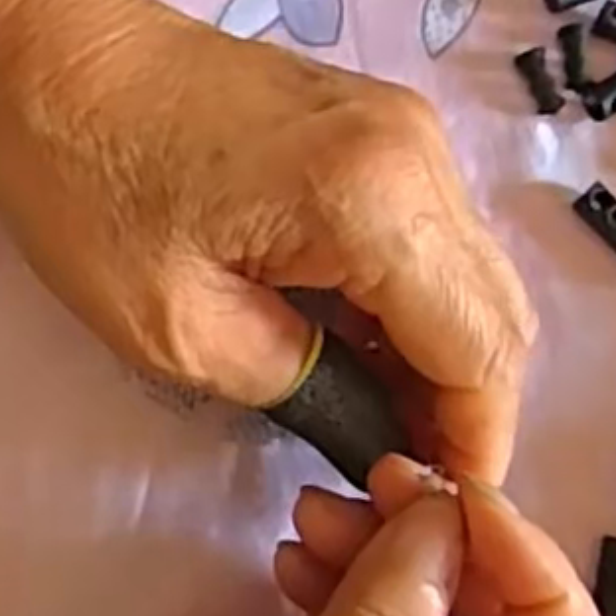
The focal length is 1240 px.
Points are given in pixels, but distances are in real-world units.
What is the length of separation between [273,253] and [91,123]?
0.041 m

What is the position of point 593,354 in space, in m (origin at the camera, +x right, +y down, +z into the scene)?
(0.069, 0.011, 0.307)

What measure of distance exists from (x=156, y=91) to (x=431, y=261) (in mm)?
59

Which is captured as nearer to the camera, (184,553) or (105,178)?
(105,178)

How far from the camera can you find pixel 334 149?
0.222 meters

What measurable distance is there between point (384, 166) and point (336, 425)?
5.9cm

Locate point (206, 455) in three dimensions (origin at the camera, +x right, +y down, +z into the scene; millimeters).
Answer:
(-24, 35, 296)

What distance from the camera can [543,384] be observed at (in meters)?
0.304

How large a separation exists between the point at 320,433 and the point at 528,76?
11.7 cm

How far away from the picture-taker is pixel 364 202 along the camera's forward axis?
22.1 cm

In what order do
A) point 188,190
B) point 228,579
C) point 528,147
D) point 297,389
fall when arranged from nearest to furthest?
point 188,190 → point 297,389 → point 228,579 → point 528,147

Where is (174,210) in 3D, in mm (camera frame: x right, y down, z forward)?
(-24, -18, 224)

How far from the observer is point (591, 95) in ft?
1.034

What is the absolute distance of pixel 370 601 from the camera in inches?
8.93

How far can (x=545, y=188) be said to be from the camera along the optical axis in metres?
0.313

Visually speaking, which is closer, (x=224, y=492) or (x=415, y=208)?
(x=415, y=208)

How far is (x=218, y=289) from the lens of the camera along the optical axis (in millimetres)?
235

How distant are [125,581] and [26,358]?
0.192ft

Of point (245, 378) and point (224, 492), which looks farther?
point (224, 492)

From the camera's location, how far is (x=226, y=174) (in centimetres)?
22.3

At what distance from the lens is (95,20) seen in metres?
0.230

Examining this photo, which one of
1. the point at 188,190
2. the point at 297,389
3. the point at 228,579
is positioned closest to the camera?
the point at 188,190

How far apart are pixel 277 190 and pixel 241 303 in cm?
2.7
